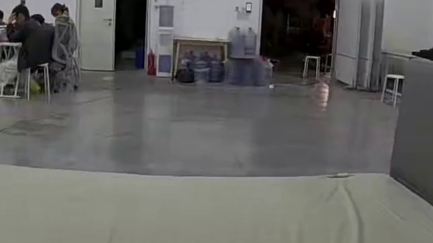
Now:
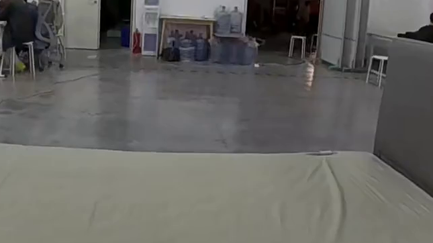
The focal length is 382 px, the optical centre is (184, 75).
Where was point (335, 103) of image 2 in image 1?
[351, 123]
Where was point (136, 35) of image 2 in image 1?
[151, 56]
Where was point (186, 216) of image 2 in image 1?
[202, 239]
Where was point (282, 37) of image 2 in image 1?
[297, 58]
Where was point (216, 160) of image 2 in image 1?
[232, 182]
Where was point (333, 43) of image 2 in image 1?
[348, 63]
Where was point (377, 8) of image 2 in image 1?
[391, 27]
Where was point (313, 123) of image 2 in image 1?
[329, 144]
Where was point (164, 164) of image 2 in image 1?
[180, 186]
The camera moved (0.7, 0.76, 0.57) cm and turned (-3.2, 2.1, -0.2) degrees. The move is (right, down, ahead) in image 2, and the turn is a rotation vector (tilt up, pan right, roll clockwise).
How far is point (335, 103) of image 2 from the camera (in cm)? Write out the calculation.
Match in image 1: (351, 123)
Lens distortion: too large to triangulate
Depth: about 457.3 cm
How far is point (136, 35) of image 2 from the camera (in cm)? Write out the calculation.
Match in image 1: (151, 56)
Lens distortion: small
Without the rotation = (151, 56) rotated by (3.2, -2.1, 0.2) degrees = (137, 34)
Shift in x = 137 - 136 = 1 px, too small to triangulate
Depth: about 707.9 cm
